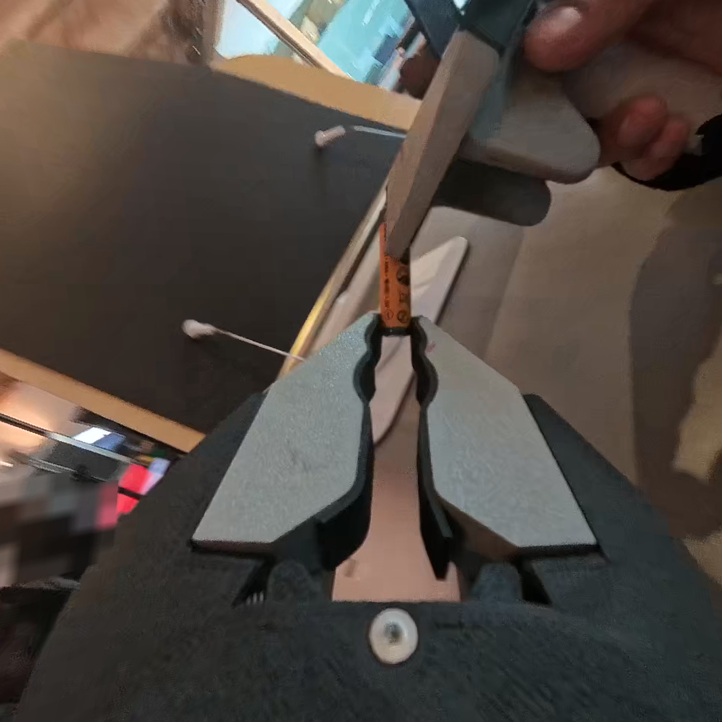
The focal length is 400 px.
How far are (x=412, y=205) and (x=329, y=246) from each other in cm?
17.8

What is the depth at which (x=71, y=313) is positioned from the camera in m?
0.283

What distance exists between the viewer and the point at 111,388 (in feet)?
0.860

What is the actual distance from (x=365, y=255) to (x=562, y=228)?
135mm

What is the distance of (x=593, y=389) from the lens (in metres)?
0.179

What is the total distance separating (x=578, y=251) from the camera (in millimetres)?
236

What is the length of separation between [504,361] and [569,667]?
0.213 metres

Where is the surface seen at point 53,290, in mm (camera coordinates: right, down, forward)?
(-203, -48, 292)

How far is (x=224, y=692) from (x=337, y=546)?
2.8 centimetres

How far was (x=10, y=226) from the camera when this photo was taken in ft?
1.051

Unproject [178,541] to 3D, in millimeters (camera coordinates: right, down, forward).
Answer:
(-28, 29, 68)

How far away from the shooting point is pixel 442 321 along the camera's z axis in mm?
341

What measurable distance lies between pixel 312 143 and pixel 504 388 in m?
0.311

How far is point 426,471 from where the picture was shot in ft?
0.248

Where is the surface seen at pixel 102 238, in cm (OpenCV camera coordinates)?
(-18.2, -8.9, 30.8)

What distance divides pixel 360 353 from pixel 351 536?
0.160 ft

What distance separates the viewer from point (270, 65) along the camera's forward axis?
371 mm

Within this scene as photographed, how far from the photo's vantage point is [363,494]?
0.075 meters

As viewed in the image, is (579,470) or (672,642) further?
(579,470)
